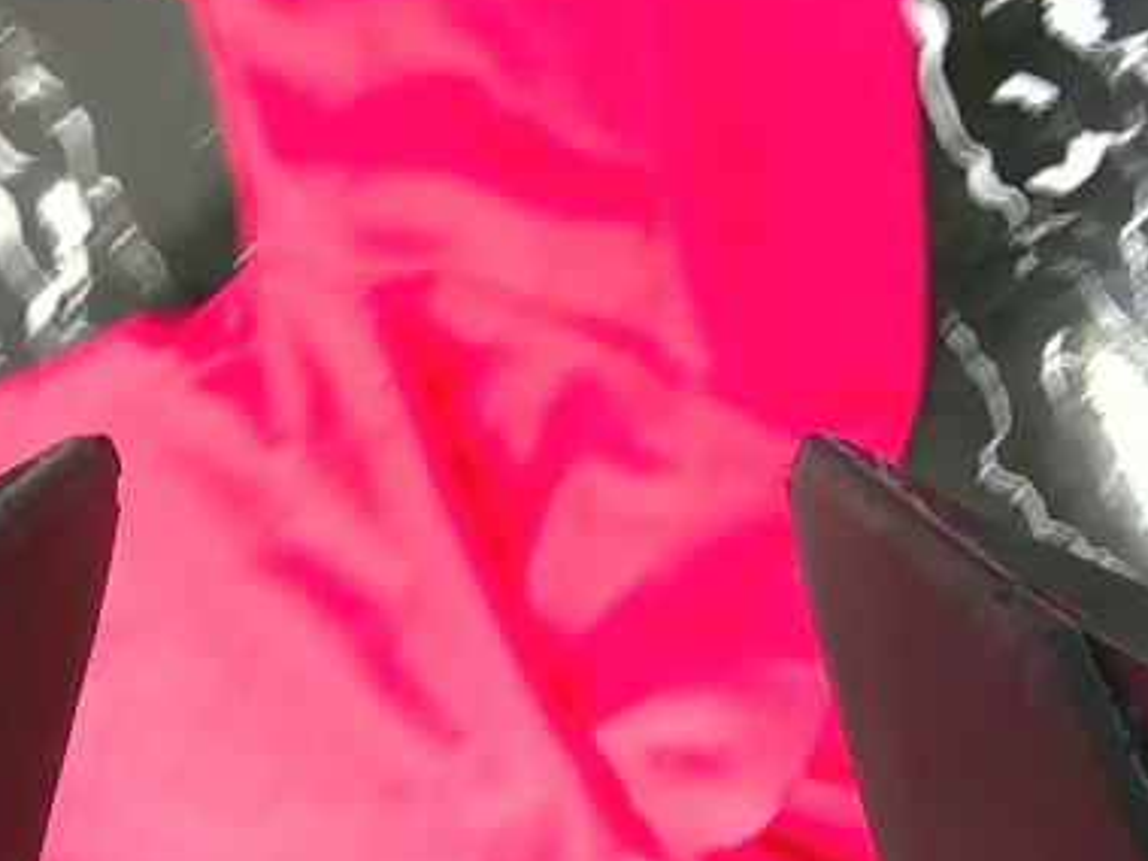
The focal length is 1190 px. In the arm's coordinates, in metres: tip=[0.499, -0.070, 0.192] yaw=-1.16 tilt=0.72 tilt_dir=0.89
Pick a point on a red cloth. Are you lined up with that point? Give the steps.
Red cloth: pixel (455, 735)
Going straight down, the gripper lands at: (709, 234)
Error right in the image ~ -0.067 m
Error up in the image ~ -0.155 m
Image right, in the arm's axes = (cos(yaw), sin(yaw)) = (cos(-1.16), sin(-1.16)) = (0.399, -0.917)
Image up, in the arm's axes = (-sin(yaw), cos(yaw)) = (0.917, 0.399)
Move = error right * image right + error up * image up = -0.067 * (0.399, -0.917) + (-0.155) * (0.917, 0.399) = (-0.169, 0.000) m
Target = tip + move = (0.499, -0.070) + (-0.169, 0.000) = (0.330, -0.070) m
Distance to move = sqrt((-0.169)**2 + 0.000**2) = 0.169 m
Lined up (within 0.02 m)? 0.169 >= 0.02, so no
